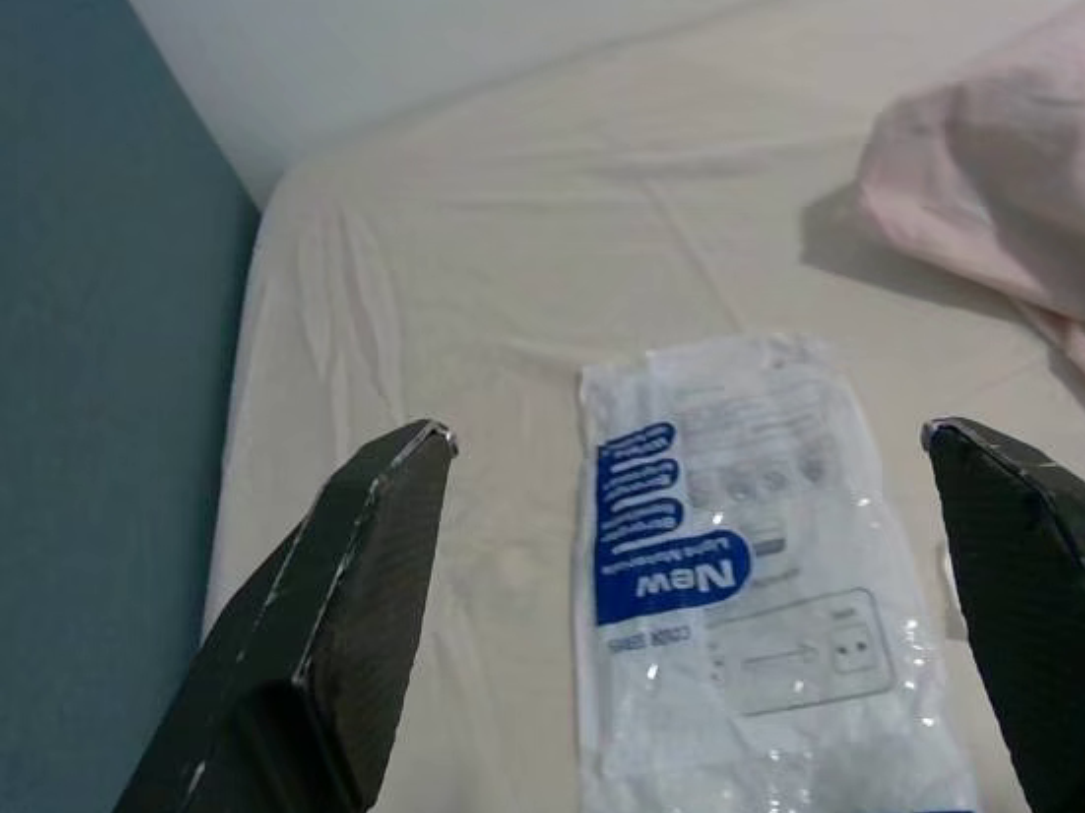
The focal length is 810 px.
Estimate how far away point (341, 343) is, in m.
0.644
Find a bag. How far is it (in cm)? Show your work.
Location: (747, 583)
Endpoints: (575, 586), (922, 586)
Size in pixels = 922 - 575 = 347 px
Physical size: about 18.4 cm
Distance = focal length * physical size / size in pixels = 810 * 18.4 / 347 = 43.0 cm
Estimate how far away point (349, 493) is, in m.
0.084
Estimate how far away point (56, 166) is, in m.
0.500
